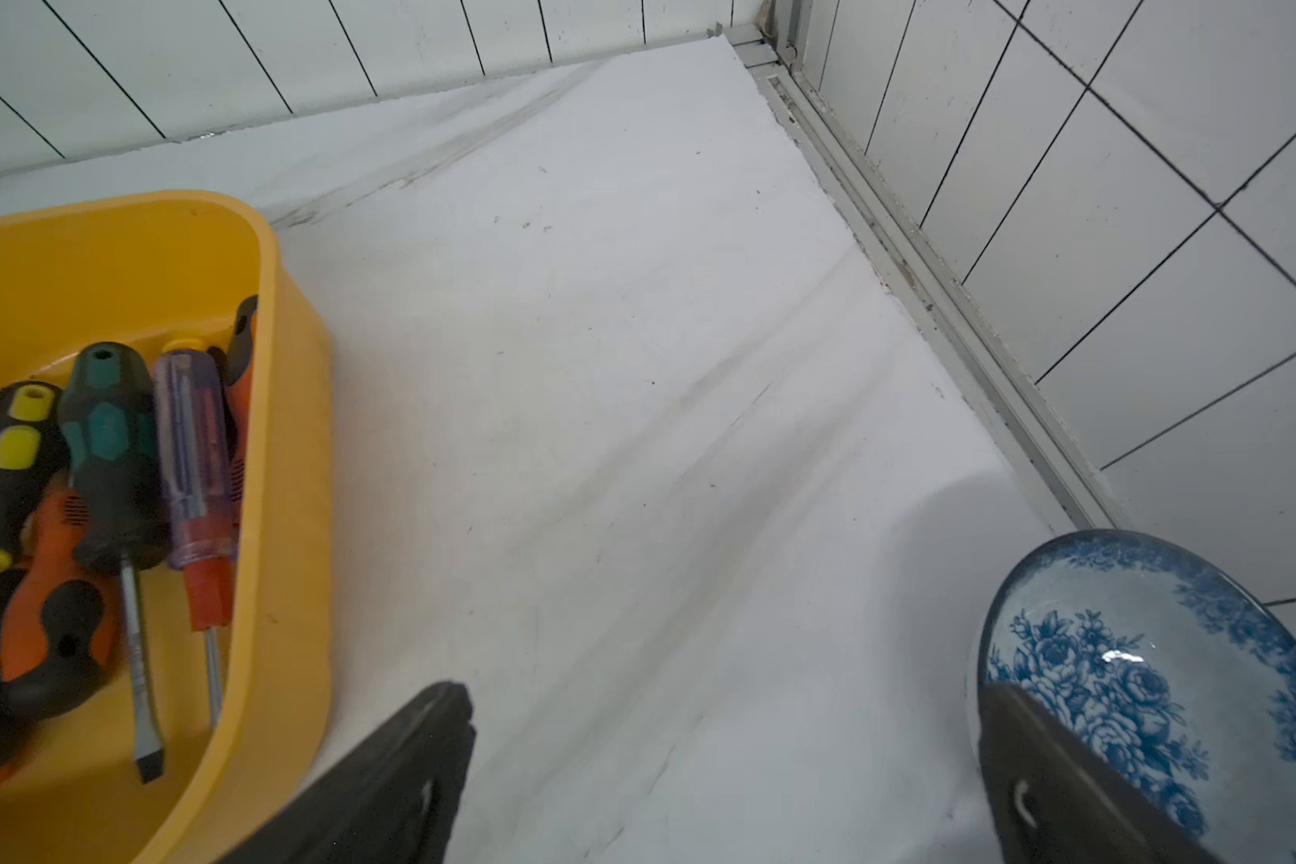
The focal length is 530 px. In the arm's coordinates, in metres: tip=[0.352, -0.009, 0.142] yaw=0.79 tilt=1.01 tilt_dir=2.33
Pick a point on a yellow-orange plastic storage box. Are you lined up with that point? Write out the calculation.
Yellow-orange plastic storage box: pixel (139, 270)
Going straight down, the gripper lands at: (711, 733)
Offset right in the picture ≈ -0.262 m
Offset up in the picture ≈ 0.164 m
Picture right, in the arm's axes = (cos(yaw), sin(yaw)) = (cos(0.79), sin(0.79)) = (0.704, 0.710)
Picture up, in the arm's axes = (-sin(yaw), cos(yaw)) = (-0.710, 0.704)
Move = offset right · picture right + offset up · picture up = -0.262 · (0.704, 0.710) + 0.164 · (-0.710, 0.704) = (-0.301, -0.071) m
New position = tip + move = (0.352, -0.009) + (-0.301, -0.071) = (0.051, -0.080) m
Distance to move = √((-0.301)² + (-0.071)²) = 0.309 m
Lined up (within 0.02 m)? 0.309 ≥ 0.02, so no
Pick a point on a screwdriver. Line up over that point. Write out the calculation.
Screwdriver: pixel (108, 421)
Going straight down, the gripper lands at: (711, 733)
Offset right in the picture ≈ -0.244 m
Offset up in the picture ≈ 0.097 m
Picture right, in the arm's axes = (cos(yaw), sin(yaw)) = (cos(0.79), sin(0.79)) = (0.704, 0.710)
Picture up, in the arm's axes = (-sin(yaw), cos(yaw)) = (-0.710, 0.704)
Move = offset right · picture right + offset up · picture up = -0.244 · (0.704, 0.710) + 0.097 · (-0.710, 0.704) = (-0.241, -0.105) m
New position = tip + move = (0.352, -0.009) + (-0.241, -0.105) = (0.111, -0.114) m
Distance to move = √((-0.241)² + (-0.105)²) = 0.263 m
Lined up to begin with (within 0.02 m)? 0.263 ≥ 0.02, so no
